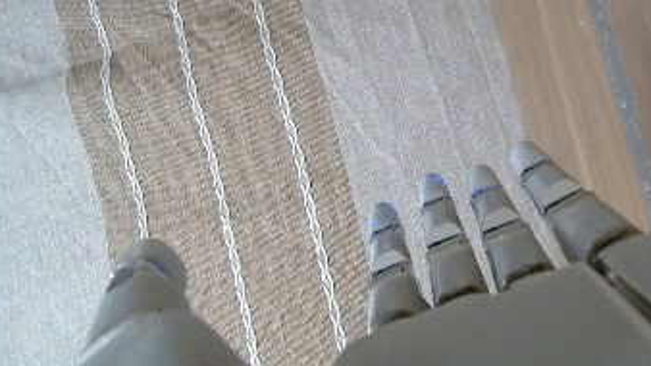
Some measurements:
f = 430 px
Point x=118, y=178 or point x=353, y=287: which one is farther away from the camera? Answer: Point x=118, y=178
For point x=526, y=10 and point x=64, y=16, which is farther from the camera? Answer: Point x=64, y=16
What's the distance to point x=324, y=97 from the camera position? (in millimeters) Answer: Around 539 millimetres
